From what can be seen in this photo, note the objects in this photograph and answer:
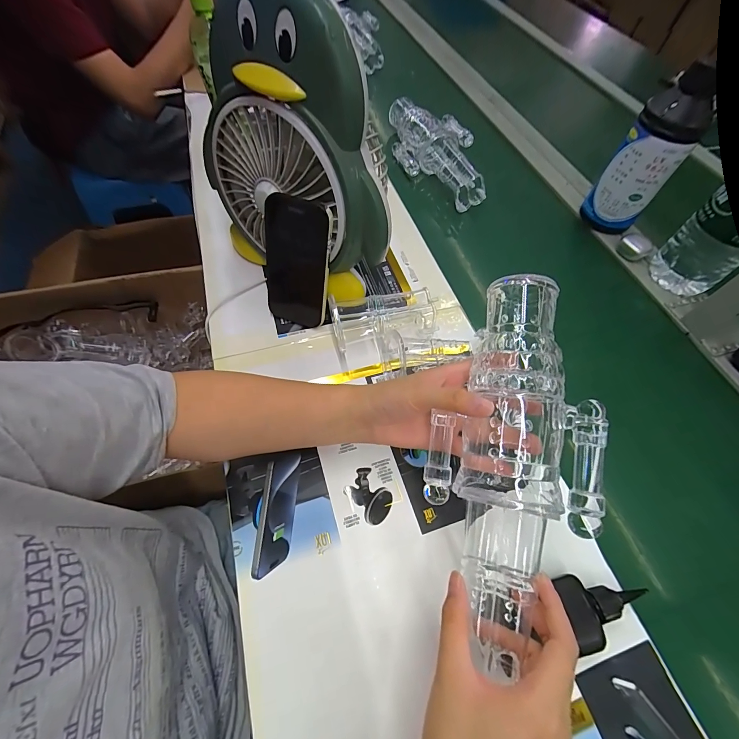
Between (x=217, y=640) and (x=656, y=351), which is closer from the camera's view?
(x=217, y=640)

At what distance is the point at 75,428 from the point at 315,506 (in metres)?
0.207

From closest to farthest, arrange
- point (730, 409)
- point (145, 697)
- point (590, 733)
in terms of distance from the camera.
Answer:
1. point (145, 697)
2. point (590, 733)
3. point (730, 409)

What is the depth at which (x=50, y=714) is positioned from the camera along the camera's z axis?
0.182 meters

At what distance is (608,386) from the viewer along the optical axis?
60.0cm

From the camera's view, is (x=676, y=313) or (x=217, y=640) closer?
(x=217, y=640)

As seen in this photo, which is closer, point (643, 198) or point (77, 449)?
point (77, 449)

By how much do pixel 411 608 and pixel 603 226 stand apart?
2.115 ft

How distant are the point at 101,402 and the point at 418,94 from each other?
1.046 meters

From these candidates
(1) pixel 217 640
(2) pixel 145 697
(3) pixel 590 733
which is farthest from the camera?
(1) pixel 217 640

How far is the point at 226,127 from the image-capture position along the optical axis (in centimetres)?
37.6

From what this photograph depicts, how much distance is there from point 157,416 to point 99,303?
0.527m

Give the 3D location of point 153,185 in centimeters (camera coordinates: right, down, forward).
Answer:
(-66.4, -56.5, 106.4)

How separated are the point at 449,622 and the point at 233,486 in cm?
23.2

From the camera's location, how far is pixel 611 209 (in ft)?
1.823

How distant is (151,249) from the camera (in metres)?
1.104

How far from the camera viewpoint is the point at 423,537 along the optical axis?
1.104 ft

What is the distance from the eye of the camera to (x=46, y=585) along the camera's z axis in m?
0.197

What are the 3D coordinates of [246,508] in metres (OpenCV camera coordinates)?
(-0.121, 0.138, 0.343)

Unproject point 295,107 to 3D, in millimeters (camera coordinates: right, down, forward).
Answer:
(-67, -236, 312)

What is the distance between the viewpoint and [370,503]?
351mm

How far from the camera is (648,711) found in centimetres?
28.2

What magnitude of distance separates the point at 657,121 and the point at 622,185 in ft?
0.264
